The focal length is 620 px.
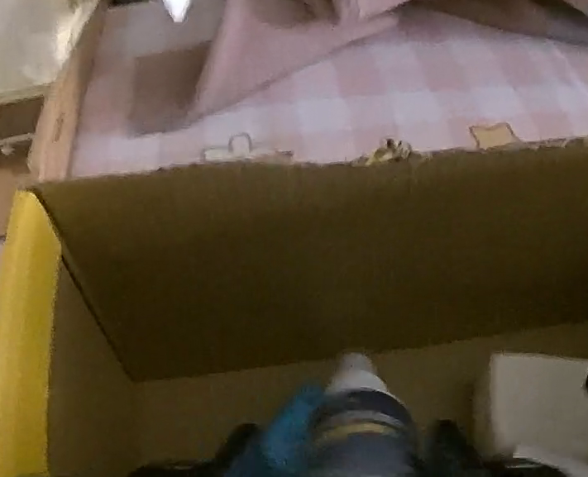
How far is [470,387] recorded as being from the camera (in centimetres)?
23.6

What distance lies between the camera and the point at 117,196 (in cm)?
15.8

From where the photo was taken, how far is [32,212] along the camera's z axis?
5.94 inches

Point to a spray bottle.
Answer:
[360, 462]

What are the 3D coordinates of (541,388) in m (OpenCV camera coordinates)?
(0.088, 0.053, 0.202)

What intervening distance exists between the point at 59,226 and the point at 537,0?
0.35 metres

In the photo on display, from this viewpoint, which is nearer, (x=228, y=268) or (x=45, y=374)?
(x=45, y=374)

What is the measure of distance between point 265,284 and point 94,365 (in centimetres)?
6.1

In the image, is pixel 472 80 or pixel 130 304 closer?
pixel 130 304

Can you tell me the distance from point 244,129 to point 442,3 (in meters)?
0.18

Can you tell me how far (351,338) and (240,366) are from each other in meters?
0.05

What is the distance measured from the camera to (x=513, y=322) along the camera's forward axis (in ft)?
0.78

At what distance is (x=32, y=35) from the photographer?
0.26 meters

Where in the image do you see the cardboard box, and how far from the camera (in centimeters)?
(373, 264), 19.3 centimeters

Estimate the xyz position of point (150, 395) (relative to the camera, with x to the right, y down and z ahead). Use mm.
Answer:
(-58, 62, 237)

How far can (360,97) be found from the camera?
348mm

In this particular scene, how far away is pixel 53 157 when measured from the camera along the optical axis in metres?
0.29

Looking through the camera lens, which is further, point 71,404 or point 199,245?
point 199,245

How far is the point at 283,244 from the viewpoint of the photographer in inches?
7.13
